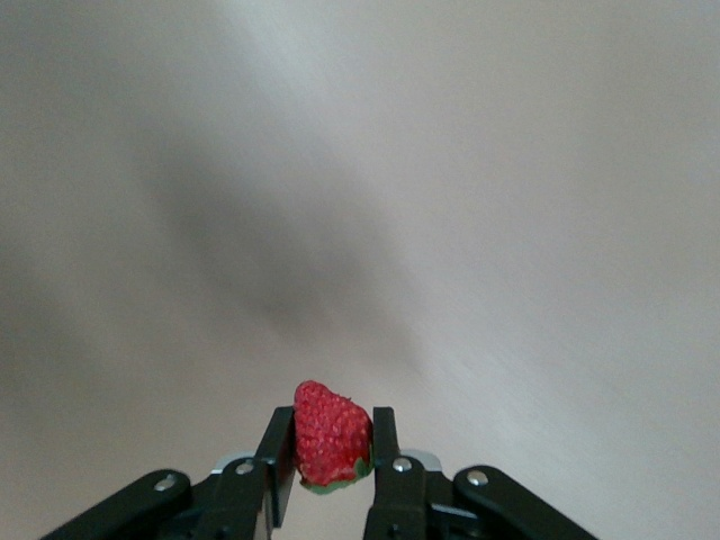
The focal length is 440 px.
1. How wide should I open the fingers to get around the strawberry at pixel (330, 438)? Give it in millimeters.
About 25 mm, judging by the image.
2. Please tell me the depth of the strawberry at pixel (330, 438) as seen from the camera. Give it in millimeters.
That's 134 mm.
